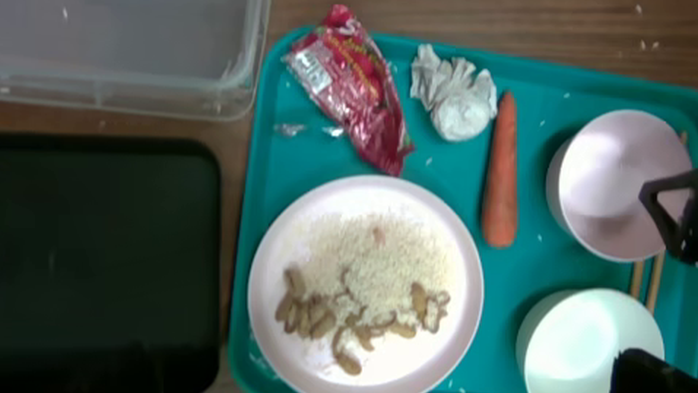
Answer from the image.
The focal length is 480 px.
If the camera panned right, would the carrot's distance from the centre of the view grow?
no
Which of the carrot or the red wrapper has the larger y coordinate if y increases upward in the image?
the red wrapper
